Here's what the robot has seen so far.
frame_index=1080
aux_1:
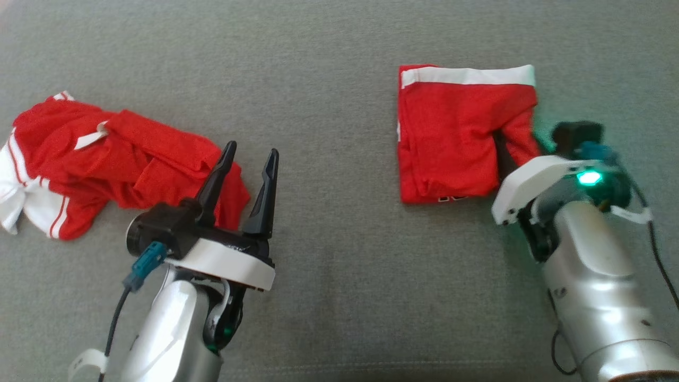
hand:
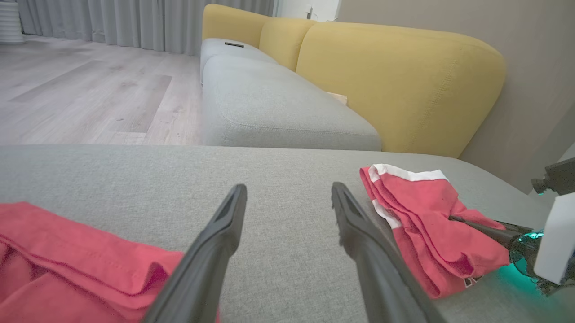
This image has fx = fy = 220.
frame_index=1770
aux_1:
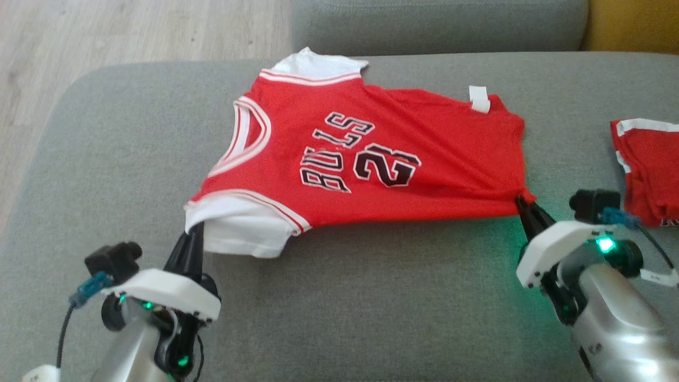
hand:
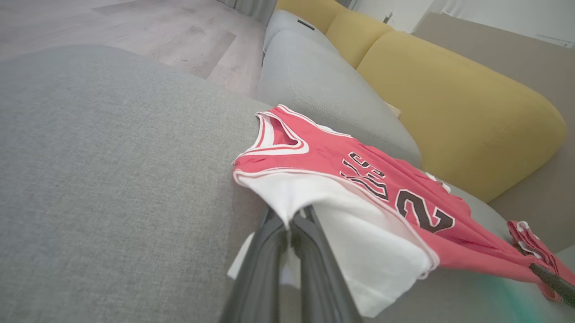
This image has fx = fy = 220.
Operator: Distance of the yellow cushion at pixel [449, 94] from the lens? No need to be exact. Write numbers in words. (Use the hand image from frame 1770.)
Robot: Eighty centimetres
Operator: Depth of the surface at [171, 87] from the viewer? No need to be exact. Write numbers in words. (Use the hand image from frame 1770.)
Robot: Twenty-nine centimetres
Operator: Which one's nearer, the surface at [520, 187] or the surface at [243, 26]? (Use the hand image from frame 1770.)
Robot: The surface at [520, 187]
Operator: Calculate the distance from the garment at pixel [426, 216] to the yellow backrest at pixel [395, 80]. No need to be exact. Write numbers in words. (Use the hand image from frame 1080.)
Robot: Sixty-nine centimetres
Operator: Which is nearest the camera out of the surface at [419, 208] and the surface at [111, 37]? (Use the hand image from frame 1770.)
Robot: The surface at [419, 208]
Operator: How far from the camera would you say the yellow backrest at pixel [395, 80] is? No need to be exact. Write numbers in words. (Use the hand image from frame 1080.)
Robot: Seventy-five centimetres
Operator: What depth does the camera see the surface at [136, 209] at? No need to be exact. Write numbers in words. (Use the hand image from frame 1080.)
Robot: Twenty-one centimetres
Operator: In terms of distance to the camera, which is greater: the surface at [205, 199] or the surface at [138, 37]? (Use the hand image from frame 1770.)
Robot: The surface at [138, 37]
